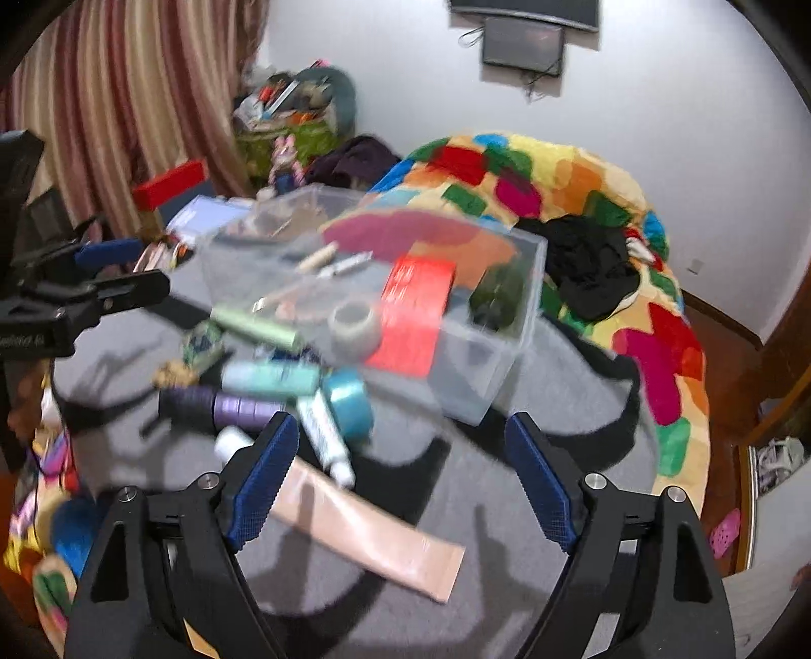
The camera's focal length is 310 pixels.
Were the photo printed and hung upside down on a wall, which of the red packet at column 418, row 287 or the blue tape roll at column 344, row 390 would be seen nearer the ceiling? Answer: the blue tape roll
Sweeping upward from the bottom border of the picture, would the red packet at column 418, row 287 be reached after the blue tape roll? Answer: yes
